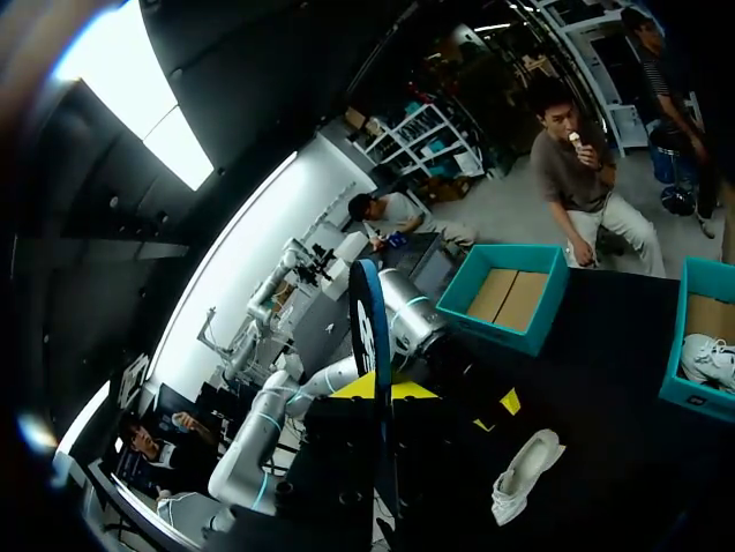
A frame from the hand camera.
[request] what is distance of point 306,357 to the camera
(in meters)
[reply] 1.81 metres
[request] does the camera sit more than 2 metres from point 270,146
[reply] yes
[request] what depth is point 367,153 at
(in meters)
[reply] 4.57 metres
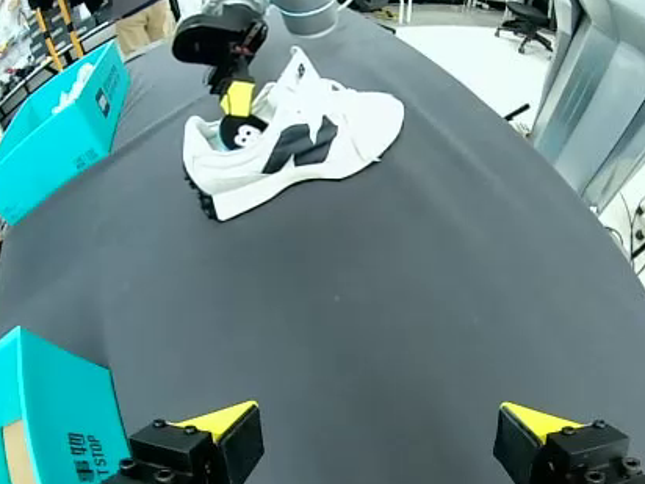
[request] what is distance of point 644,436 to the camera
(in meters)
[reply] 0.19 metres
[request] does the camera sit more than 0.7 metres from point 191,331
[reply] no
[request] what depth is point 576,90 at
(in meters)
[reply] 0.51 metres
